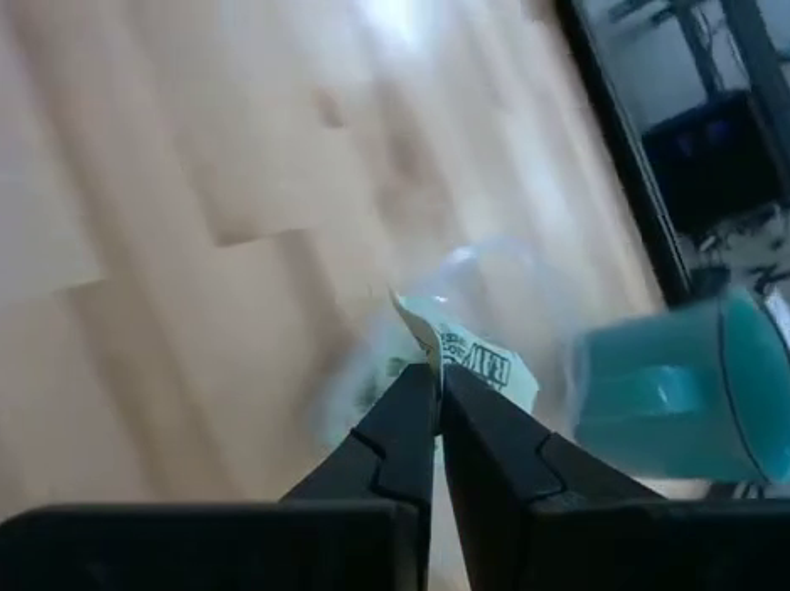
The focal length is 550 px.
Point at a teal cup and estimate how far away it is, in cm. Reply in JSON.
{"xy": [693, 406], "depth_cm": 27.0}
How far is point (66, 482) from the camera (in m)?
0.166
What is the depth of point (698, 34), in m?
2.587
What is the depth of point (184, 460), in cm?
18.9
